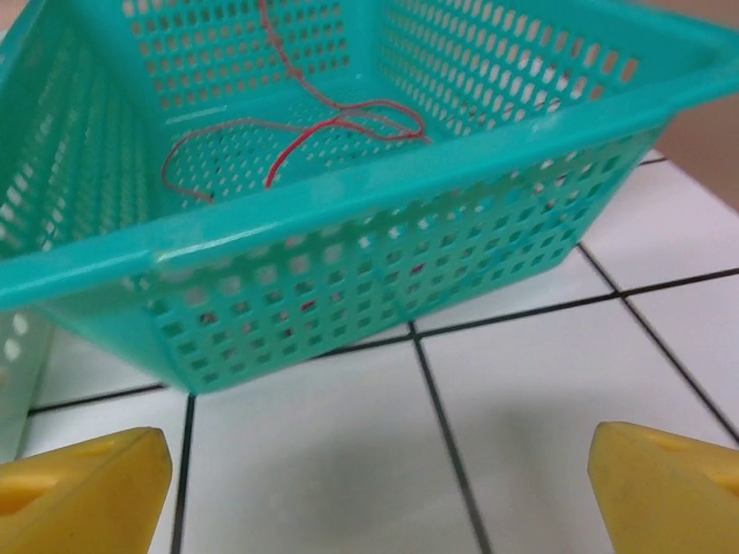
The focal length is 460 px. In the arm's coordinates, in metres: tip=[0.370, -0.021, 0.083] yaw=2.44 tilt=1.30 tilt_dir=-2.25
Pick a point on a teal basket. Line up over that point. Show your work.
Teal basket: at (404, 247)
Spot straight below the gripper: below the image
Offset right in the image: about 0.010 m
Offset up in the image: about 0.075 m
Image right, in the arm's axes = (cos(yaw), sin(yaw)) = (cos(2.44), sin(2.44)) = (-0.764, 0.645)
Image up, in the arm's axes = (-sin(yaw), cos(yaw)) = (-0.645, -0.764)
Move = offset right * image right + offset up * image up = 0.010 * (-0.764, 0.645) + 0.075 * (-0.645, -0.764) = (-0.056, -0.051) m
Goal = tip + move = (0.370, -0.021) + (-0.056, -0.051) = (0.314, -0.072) m
Distance to move = sqrt((-0.056)^2 + (-0.051)^2) = 0.076 m
Lined up already (within 0.02 m)? 0.076 >= 0.02, so no
